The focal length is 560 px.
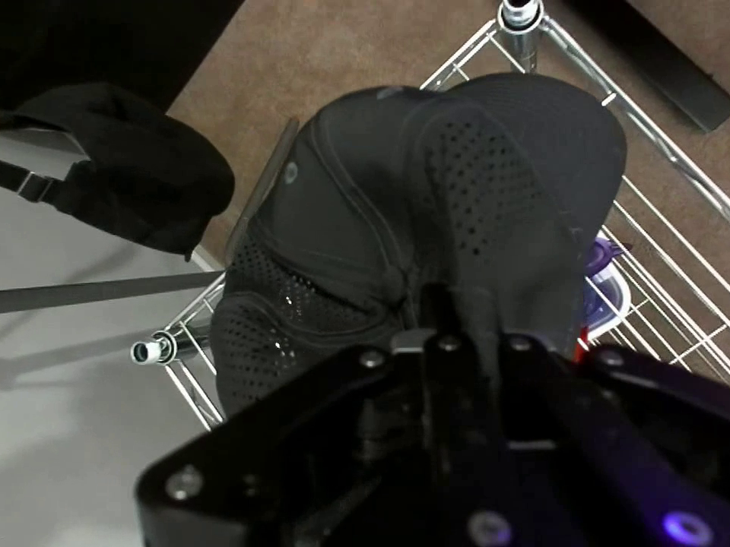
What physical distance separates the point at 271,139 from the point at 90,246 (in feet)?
1.90

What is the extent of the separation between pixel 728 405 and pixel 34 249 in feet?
3.83

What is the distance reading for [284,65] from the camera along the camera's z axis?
152.3 cm

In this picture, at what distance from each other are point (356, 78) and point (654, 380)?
1.46 metres

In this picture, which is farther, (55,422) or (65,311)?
(65,311)

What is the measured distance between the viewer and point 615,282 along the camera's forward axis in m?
0.53

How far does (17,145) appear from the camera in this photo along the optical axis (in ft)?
4.48

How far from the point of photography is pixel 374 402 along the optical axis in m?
0.12

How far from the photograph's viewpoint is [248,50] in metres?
1.55

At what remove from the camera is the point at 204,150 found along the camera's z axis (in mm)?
506

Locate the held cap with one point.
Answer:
(353,197)

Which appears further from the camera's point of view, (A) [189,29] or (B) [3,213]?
(A) [189,29]

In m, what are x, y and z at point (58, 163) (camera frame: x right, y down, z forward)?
(-0.797, -0.287, 1.441)

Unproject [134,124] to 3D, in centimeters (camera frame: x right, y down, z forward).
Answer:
(-17.8, -11.5, 42.8)

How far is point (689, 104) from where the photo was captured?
3.993 ft

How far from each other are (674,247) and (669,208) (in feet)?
0.30

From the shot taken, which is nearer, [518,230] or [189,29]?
[518,230]

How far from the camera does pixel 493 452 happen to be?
86 millimetres
